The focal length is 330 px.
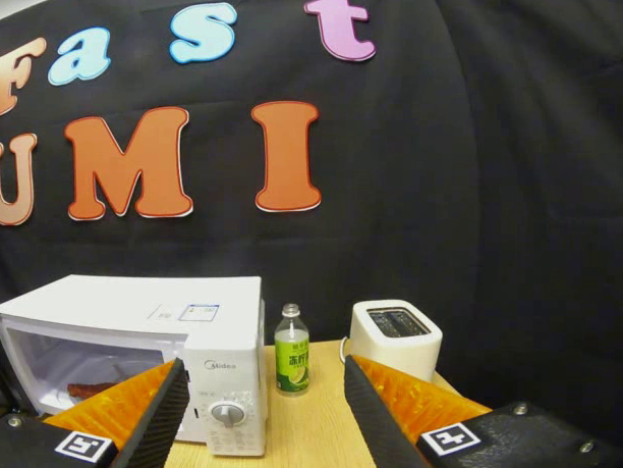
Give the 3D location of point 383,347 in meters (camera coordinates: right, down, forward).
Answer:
(0.117, 0.200, 0.476)

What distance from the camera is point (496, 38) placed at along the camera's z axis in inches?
28.00

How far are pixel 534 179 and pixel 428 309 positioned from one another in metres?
0.506

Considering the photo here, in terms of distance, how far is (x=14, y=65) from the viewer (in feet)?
1.887

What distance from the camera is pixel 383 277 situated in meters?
0.848

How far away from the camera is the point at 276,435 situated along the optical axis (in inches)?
16.57

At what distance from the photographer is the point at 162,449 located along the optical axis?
0.088 m

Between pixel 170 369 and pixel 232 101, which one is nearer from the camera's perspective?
pixel 170 369

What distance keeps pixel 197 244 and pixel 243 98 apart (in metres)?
0.437

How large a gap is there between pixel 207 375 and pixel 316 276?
0.522 m

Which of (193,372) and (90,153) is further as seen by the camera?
(90,153)

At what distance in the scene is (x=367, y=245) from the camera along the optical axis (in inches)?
32.80

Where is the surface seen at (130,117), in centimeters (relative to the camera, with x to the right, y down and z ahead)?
(-46.1, -34.3, 70.1)

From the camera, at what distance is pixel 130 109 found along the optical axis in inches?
27.46

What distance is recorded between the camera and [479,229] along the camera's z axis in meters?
0.885

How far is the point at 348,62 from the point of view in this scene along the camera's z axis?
785 mm

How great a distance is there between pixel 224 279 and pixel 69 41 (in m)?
0.950

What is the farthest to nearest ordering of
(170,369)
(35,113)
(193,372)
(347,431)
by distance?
(35,113) → (347,431) → (193,372) → (170,369)

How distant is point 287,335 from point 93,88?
869mm

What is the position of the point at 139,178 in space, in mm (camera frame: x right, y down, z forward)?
(-428, -156, 727)

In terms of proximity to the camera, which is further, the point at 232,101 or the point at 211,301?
the point at 232,101

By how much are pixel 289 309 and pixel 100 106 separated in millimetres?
761

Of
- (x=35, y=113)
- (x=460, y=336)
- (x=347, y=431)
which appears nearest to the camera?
(x=347, y=431)
